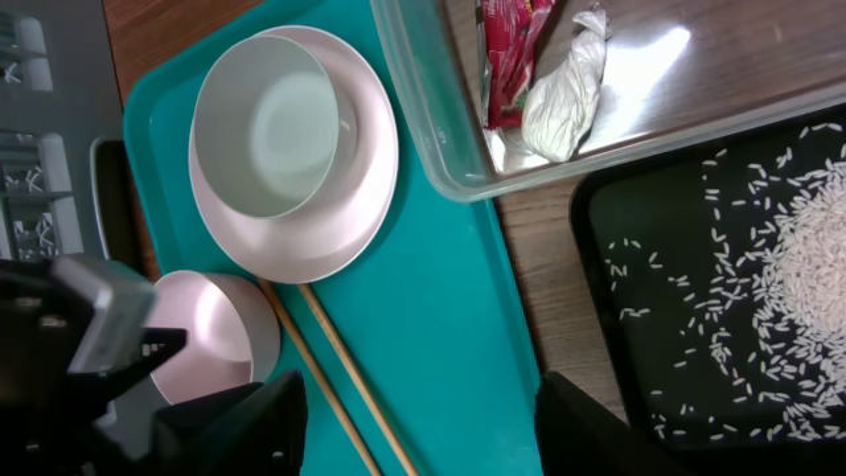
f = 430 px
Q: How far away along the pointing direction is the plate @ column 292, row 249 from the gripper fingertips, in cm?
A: Still 22.8 cm.
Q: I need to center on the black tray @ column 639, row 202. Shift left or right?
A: The answer is right.
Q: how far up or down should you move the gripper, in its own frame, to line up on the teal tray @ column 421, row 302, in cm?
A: It's 9.9 cm down.
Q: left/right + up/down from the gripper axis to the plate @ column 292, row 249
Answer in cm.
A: Move 10.0 cm to the left and 7.7 cm down.
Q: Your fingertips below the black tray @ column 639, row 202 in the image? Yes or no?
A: Yes.
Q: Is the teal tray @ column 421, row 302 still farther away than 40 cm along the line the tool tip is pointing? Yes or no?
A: No.
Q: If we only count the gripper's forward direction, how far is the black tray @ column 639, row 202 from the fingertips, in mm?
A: It's 166 mm.
